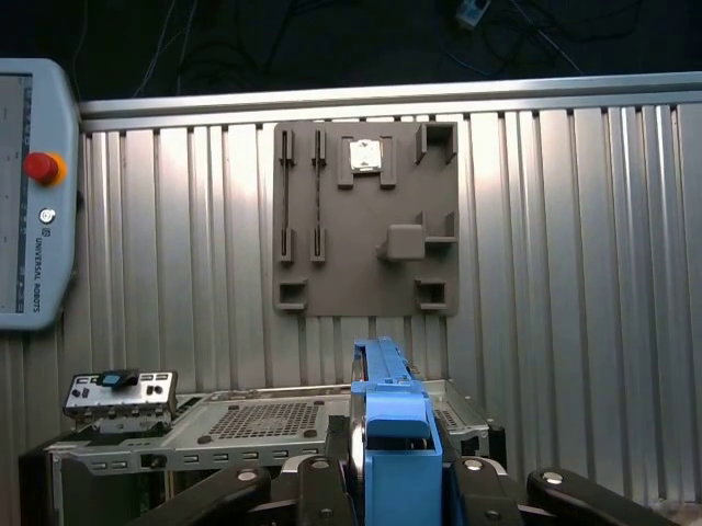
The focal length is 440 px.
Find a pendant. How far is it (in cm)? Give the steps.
Pixel: (32, 197)
Edges: (39, 59), (39, 329)
Span in the image = 329 - 59 = 270 px
Actual span ≈ 29.4 cm
Depth = focal length × actual span / span in the image = 440 × 29.4 / 270 = 47.9 cm
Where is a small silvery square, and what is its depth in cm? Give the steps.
Pixel: (366, 155)
Edges: (365, 139), (365, 172)
Span in the image = 172 - 139 = 33 px
Actual span ≈ 3.6 cm
Depth = focal length × actual span / span in the image = 440 × 3.6 / 33 = 48.0 cm
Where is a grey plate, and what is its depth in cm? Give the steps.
Pixel: (366, 251)
Edges: (366, 121), (366, 315)
Span in the image = 315 - 121 = 194 px
Actual span ≈ 21.7 cm
Depth = focal length × actual span / span in the image = 440 × 21.7 / 194 = 49.2 cm
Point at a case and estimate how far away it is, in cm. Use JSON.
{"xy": [274, 422], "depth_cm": 36.8}
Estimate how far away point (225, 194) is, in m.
0.496
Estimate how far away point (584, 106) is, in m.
0.495
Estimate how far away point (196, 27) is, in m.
1.346
